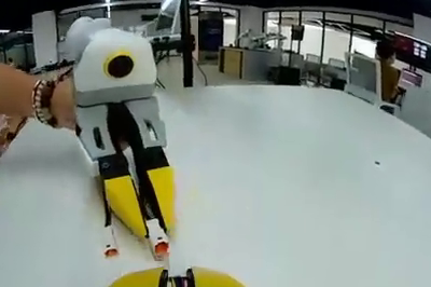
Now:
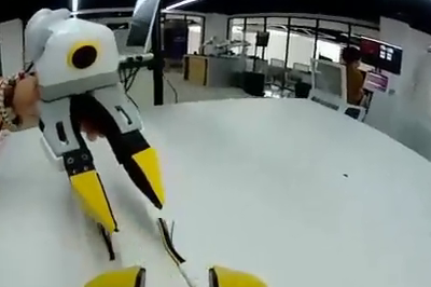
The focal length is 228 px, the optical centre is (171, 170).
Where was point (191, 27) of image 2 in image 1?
[226, 20]
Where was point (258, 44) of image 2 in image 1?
[293, 38]
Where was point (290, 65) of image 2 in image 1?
[325, 60]
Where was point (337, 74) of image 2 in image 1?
[372, 70]
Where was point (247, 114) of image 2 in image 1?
[277, 101]
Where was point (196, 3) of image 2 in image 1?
out of view
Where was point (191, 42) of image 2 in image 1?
[226, 35]
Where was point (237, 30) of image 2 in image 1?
[272, 24]
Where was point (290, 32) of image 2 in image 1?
[325, 27]
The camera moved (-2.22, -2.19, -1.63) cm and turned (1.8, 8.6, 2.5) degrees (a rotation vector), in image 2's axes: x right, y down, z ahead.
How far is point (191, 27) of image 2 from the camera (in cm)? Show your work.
Match in image 1: (226, 20)
Lens distortion: too large to triangulate
Depth ≈ 533.1 cm
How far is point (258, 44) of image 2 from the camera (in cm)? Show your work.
Match in image 1: (293, 38)
Lens distortion: too large to triangulate
Depth ≈ 400.0 cm
